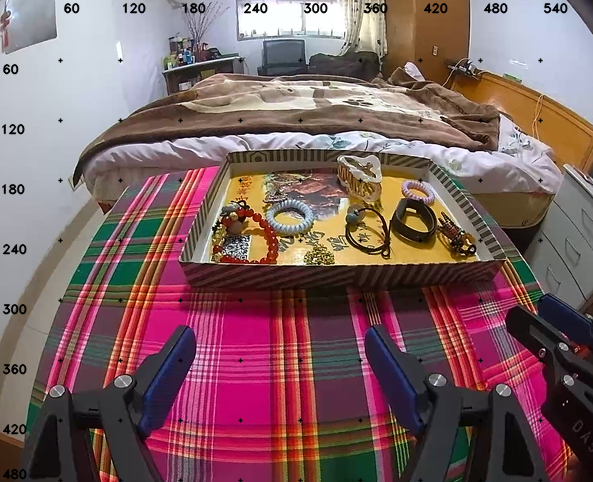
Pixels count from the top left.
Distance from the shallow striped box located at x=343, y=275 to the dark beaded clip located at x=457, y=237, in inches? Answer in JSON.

{"answer_in": 6.1}

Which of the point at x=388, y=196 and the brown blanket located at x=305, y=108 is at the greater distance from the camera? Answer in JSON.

{"answer": "brown blanket located at x=305, y=108"}

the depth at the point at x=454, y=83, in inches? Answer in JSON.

{"answer_in": 60.5}

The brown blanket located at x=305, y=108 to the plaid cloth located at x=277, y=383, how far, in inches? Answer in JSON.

{"answer_in": 36.1}

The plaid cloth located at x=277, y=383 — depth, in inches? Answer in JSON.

{"answer_in": 6.3}

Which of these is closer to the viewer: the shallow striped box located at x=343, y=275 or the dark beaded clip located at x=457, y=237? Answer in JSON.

{"answer": "shallow striped box"}

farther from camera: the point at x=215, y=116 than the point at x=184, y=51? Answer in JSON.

{"answer": false}

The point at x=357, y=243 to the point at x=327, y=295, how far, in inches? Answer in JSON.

{"answer_in": 2.6}

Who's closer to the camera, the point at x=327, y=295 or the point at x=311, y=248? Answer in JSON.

{"answer": "point at x=327, y=295"}

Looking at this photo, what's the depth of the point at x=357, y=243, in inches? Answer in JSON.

{"answer_in": 10.0}

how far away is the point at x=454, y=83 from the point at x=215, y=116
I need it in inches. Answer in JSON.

{"answer_in": 78.5}

